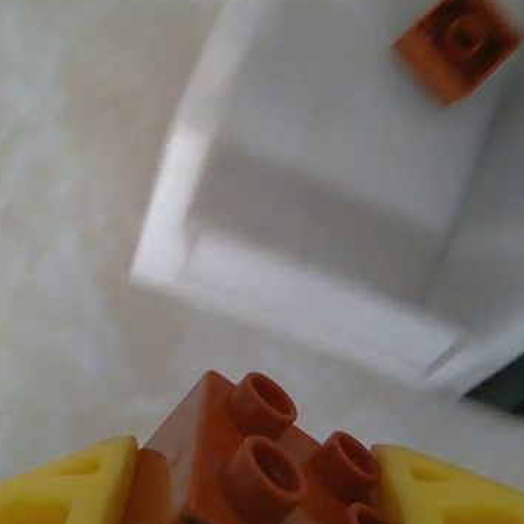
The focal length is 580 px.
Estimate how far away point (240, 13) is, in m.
0.14
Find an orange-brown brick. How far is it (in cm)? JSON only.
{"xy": [455, 47], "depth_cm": 20.5}
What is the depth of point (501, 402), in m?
0.20
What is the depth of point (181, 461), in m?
0.07
